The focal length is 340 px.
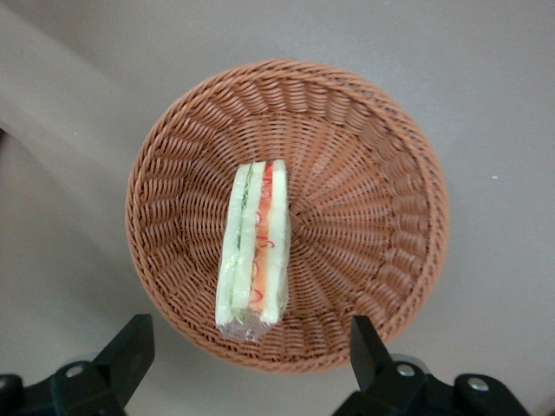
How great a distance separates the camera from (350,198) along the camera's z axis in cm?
32.7

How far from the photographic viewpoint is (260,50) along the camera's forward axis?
12.71 inches

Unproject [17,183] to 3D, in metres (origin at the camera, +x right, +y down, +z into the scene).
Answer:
(-0.294, -0.033, 0.375)

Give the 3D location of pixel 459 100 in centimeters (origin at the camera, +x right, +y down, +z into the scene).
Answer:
(17.0, -10.7, 31.7)

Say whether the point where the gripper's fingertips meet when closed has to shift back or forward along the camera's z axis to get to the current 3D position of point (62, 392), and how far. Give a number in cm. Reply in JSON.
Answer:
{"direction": "back", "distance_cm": 6.9}

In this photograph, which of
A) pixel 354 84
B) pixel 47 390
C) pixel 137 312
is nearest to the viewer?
pixel 47 390

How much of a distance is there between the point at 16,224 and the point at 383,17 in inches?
17.73

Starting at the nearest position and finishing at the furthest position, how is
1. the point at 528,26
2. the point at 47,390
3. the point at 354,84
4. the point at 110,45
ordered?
the point at 47,390 → the point at 354,84 → the point at 528,26 → the point at 110,45

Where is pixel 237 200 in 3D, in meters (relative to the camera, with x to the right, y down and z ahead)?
(-0.038, -0.010, 0.297)

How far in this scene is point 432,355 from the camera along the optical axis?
376 millimetres

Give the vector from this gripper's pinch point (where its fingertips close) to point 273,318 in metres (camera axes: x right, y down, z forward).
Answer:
(0.008, 0.025, 0.082)

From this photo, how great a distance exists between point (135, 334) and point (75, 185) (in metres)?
0.305

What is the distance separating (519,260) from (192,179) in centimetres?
34.7

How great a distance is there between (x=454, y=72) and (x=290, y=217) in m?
0.205

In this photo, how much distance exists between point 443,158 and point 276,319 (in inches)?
8.88

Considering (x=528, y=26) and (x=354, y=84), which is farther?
(x=528, y=26)

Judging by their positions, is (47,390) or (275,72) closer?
(47,390)

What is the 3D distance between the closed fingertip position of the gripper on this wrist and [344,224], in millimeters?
190

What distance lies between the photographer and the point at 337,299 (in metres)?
0.355

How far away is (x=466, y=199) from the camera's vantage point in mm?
336

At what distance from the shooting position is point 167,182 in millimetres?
332

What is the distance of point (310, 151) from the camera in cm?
32.5

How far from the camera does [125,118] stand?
34.9 cm

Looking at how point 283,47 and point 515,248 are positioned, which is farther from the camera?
point 515,248

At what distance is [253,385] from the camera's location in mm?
405

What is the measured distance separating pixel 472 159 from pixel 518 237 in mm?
96

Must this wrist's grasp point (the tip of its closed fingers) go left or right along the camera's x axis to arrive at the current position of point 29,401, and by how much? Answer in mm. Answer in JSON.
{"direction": "left", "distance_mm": 61}
